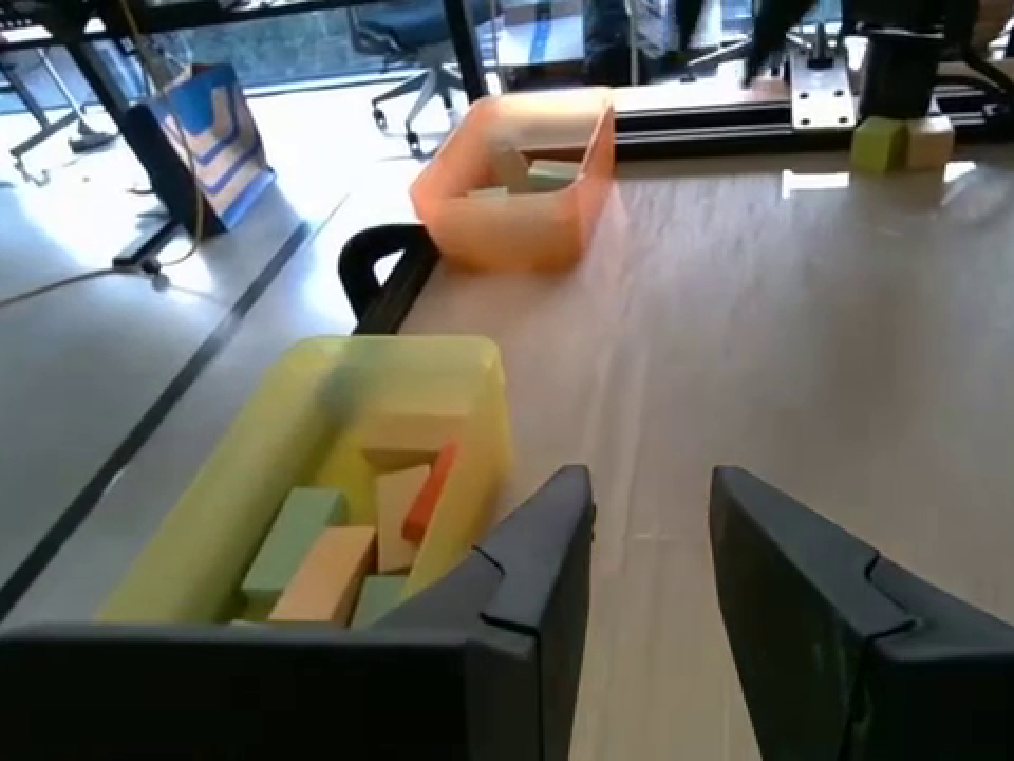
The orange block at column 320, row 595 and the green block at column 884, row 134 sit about 50.3 cm from each other.
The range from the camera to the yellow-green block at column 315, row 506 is 35.7 cm.
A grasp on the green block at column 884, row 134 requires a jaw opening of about 3.9 cm.
